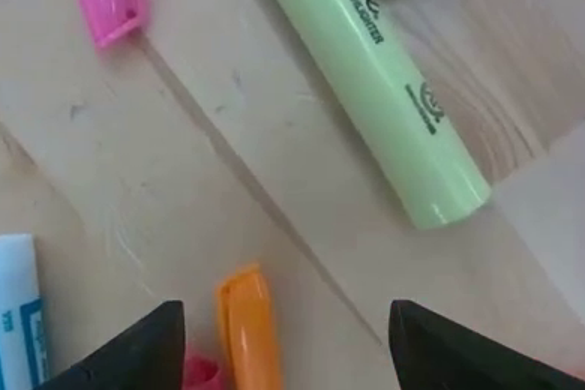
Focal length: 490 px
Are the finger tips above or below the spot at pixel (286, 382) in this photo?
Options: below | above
above
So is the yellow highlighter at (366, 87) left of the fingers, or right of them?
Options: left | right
right
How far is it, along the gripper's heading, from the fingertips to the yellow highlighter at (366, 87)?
16 mm
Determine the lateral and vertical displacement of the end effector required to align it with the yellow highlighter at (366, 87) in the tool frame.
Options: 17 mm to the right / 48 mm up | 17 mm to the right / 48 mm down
17 mm to the right / 48 mm up
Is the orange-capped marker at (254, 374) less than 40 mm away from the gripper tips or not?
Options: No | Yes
Yes
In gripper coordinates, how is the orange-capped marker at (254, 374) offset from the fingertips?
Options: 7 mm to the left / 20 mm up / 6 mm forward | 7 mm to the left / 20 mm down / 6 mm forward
7 mm to the left / 20 mm down / 6 mm forward
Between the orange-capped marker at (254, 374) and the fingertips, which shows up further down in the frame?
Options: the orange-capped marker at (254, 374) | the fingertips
the orange-capped marker at (254, 374)
